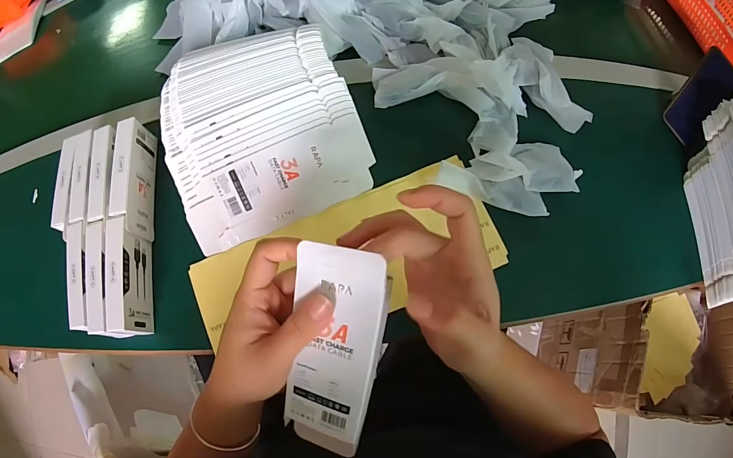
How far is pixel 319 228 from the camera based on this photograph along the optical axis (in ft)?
1.33

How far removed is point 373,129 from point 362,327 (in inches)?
10.47

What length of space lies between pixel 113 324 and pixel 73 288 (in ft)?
0.23

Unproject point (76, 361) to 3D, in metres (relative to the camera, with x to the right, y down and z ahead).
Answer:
(-0.867, 0.398, 0.878)

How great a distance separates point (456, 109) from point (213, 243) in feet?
1.04

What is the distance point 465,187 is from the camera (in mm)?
390

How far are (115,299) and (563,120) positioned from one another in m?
0.54

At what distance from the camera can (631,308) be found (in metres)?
0.65

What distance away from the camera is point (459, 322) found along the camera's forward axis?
21.7cm

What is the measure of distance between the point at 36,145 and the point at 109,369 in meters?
0.81

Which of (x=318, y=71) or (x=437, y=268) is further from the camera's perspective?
(x=318, y=71)

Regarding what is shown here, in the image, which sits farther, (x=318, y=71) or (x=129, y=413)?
(x=129, y=413)

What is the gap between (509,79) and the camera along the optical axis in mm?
381

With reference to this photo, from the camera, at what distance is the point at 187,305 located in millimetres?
391

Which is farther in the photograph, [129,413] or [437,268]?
[129,413]

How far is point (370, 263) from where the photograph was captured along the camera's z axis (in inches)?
9.10

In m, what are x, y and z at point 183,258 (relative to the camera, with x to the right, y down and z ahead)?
(-0.197, 0.030, 0.387)

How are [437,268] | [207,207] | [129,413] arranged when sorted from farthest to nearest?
[129,413], [207,207], [437,268]

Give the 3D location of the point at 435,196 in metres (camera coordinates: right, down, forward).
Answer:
(0.042, -0.019, 0.229)

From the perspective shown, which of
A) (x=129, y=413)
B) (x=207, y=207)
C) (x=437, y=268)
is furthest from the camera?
(x=129, y=413)

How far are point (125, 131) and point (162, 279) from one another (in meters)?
0.18

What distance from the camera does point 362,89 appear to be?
0.46 metres

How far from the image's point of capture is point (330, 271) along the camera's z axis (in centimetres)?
24.1
